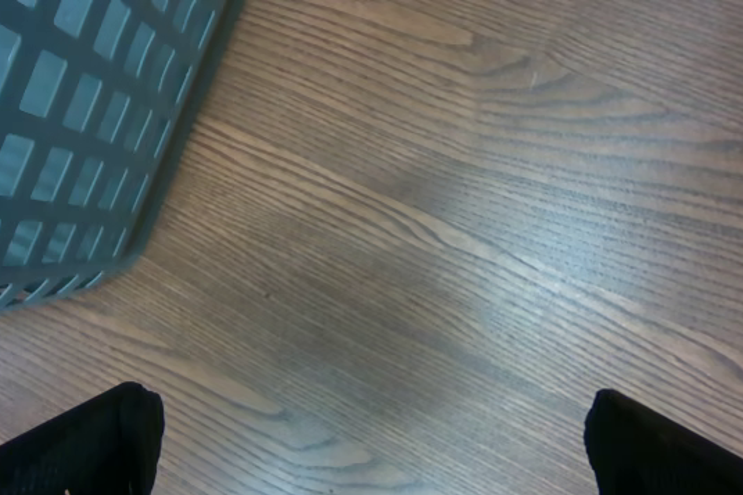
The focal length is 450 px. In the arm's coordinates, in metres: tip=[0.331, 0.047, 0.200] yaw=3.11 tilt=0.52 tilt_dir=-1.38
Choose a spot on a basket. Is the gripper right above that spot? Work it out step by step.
Basket: pixel (67, 81)
Spot straight below the gripper: (405, 318)
Gap right in the image ≈ -0.141 m
Gap up in the image ≈ 0.110 m
Image right, in the arm's axes = (cos(yaw), sin(yaw)) = (cos(3.11), sin(3.11)) = (-1.000, 0.032)
Image up, in the arm's axes = (-sin(yaw), cos(yaw)) = (-0.032, -1.000)
Move = gap right × image right + gap up × image up = -0.141 × (-1.000, 0.032) + 0.110 × (-0.032, -1.000) = (0.137, -0.115) m
New position = tip + move = (0.331, 0.047) + (0.137, -0.115) = (0.468, -0.068) m
Length of the move = √(0.137² + (-0.115)²) = 0.179 m
Lined up (within 0.02 m)? 0.179 ≥ 0.02, so no
